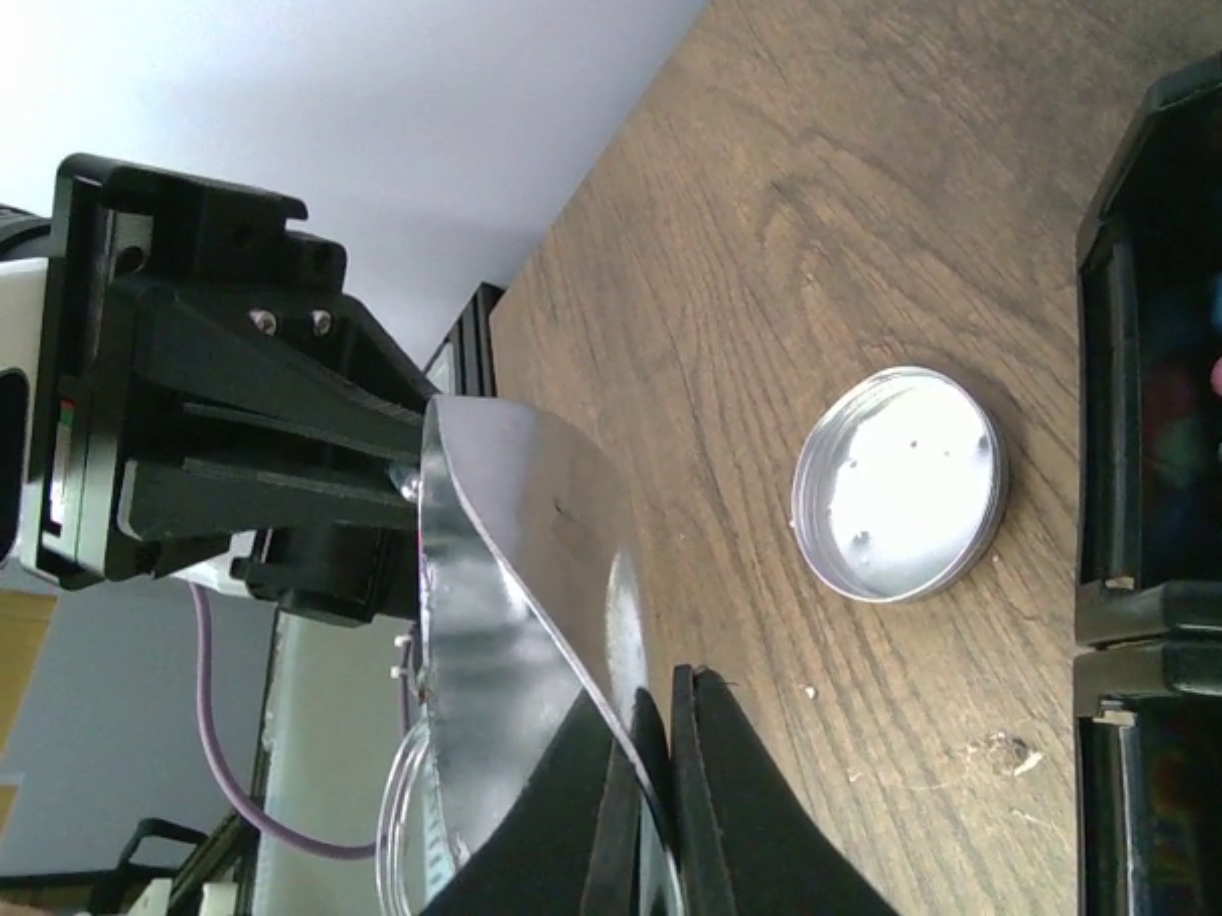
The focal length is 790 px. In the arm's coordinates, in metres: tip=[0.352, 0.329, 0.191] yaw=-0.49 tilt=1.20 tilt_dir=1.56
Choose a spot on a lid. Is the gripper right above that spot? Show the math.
Lid: pixel (900, 468)
Spot straight below the gripper: (1124, 793)
Gap right in the image ≈ -0.062 m
Gap up in the image ≈ 0.119 m
Image right, in the arm's axes = (cos(yaw), sin(yaw)) = (cos(-0.49), sin(-0.49)) = (0.882, -0.471)
Image up, in the arm's axes = (-sin(yaw), cos(yaw)) = (0.471, 0.882)
Move = gap right × image right + gap up × image up = -0.062 × (0.882, -0.471) + 0.119 × (0.471, 0.882) = (0.001, 0.134) m
Target = tip + move = (0.352, 0.329) + (0.001, 0.134) = (0.353, 0.463) m
Distance to move = √(0.001² + 0.134²) = 0.134 m
Lined up (within 0.02 m)? 0.134 ≥ 0.02, so no
